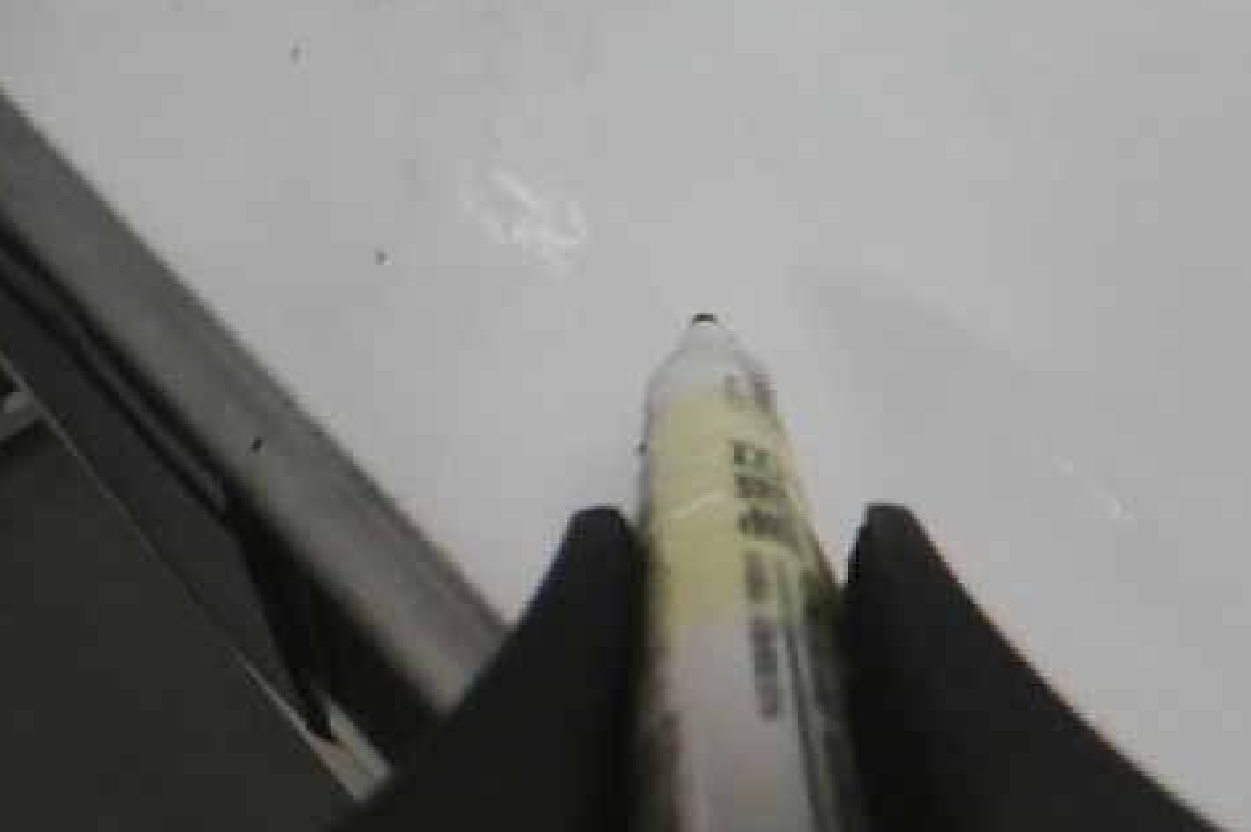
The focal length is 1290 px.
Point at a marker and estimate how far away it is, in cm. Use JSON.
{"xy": [748, 788], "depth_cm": 7.9}
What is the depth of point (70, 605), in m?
1.133
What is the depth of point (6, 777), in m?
1.035
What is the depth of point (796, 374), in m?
0.219
